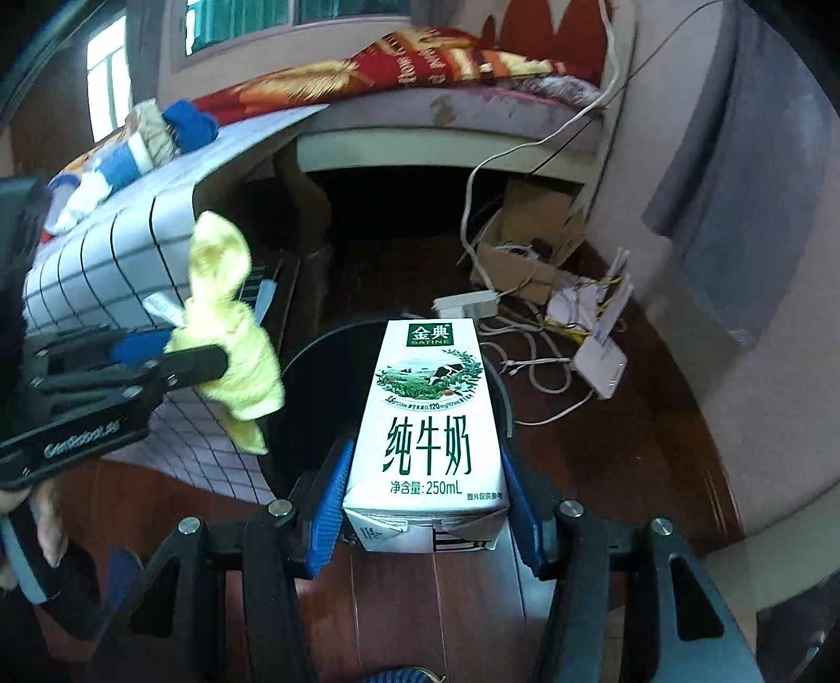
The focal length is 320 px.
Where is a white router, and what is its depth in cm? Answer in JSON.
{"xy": [601, 363], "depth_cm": 59.8}
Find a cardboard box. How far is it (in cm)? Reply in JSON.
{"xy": [531, 247], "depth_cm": 84.7}
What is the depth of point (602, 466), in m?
0.500
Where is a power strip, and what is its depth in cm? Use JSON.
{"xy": [465, 305], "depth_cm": 65.6}
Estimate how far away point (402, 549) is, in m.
0.108
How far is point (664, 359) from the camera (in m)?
0.591
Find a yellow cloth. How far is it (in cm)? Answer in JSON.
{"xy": [231, 337], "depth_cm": 14.9}
